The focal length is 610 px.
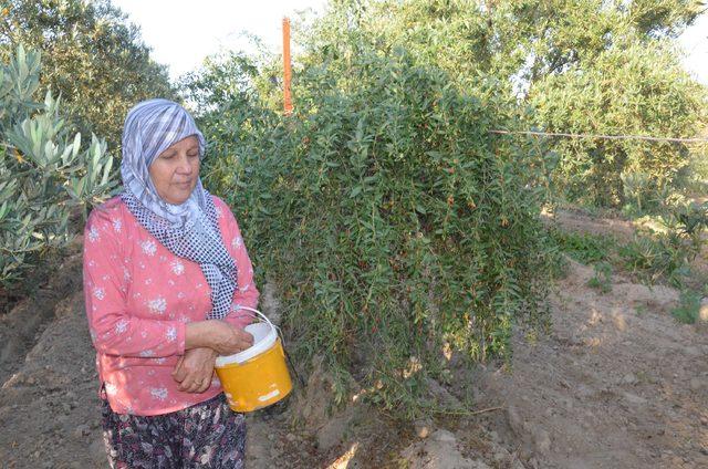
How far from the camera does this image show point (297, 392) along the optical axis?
375 centimetres

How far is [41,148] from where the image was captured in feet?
6.22

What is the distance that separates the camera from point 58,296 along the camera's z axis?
7266mm

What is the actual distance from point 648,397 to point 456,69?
2.57 meters

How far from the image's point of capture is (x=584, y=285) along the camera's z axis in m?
6.54

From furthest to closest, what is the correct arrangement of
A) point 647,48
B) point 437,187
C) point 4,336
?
point 647,48, point 4,336, point 437,187

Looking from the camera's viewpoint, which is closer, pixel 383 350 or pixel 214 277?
pixel 214 277

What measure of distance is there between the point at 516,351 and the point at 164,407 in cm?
334

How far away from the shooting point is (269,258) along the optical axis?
2.84m

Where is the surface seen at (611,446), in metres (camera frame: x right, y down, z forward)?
(1.49, 1.22, 3.50)

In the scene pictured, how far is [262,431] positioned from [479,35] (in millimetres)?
8157

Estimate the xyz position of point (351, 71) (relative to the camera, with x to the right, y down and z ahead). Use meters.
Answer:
(-0.01, -0.78, 2.91)

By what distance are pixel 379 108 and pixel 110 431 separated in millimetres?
1591

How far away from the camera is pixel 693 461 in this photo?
132 inches

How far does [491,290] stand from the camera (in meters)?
2.96

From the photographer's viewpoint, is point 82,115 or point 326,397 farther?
point 82,115

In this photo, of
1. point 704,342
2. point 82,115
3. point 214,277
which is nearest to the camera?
point 214,277

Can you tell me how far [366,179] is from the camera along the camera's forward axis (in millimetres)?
2502

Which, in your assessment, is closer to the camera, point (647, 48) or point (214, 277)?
point (214, 277)

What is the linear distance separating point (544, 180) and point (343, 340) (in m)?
1.18

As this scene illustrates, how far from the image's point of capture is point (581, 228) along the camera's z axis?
9227 millimetres

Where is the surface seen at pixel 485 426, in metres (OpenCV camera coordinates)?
(0.76, 1.12, 3.54)

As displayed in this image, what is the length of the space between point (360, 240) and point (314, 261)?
0.25 meters
